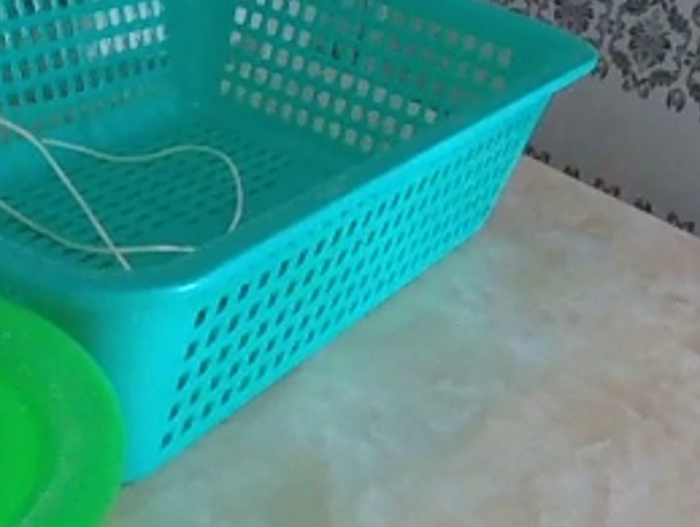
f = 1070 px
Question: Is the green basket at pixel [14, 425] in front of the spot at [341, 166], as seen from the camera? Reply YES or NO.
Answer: YES

